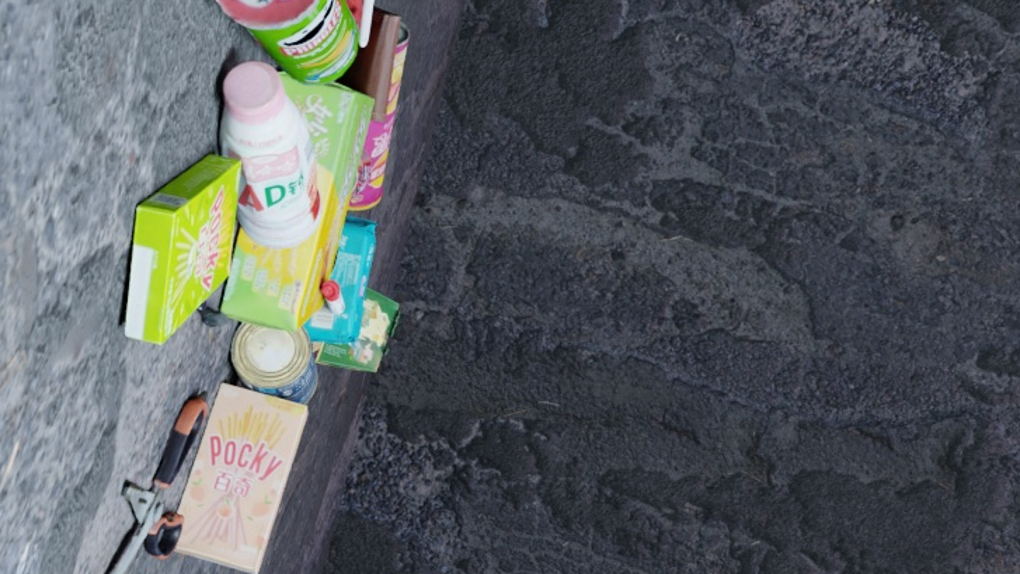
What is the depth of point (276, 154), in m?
0.905
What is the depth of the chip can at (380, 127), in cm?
138.8
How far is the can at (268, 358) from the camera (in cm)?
121.9
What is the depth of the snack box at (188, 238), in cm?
83.3
